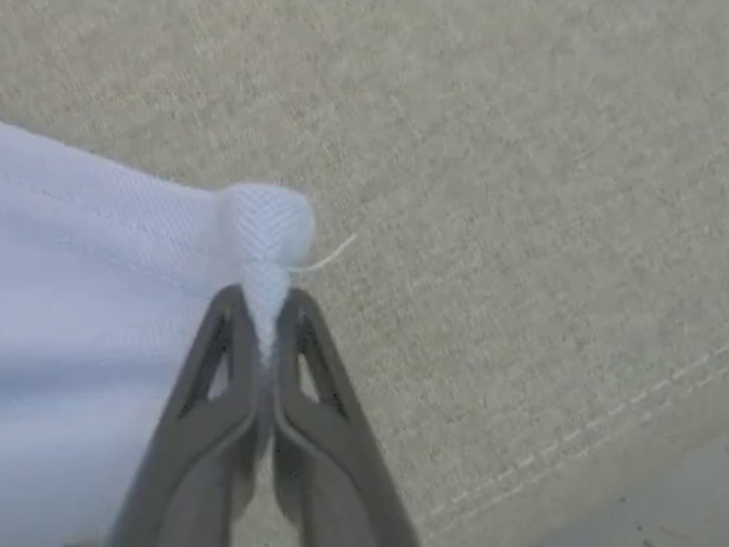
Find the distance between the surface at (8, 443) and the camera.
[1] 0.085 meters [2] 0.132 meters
2
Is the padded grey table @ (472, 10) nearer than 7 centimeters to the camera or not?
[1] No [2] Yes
1
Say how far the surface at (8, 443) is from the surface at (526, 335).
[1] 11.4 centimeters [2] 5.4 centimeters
1
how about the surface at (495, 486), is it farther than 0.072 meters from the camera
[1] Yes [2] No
1
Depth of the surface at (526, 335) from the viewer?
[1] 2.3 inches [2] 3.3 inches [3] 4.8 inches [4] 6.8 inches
4
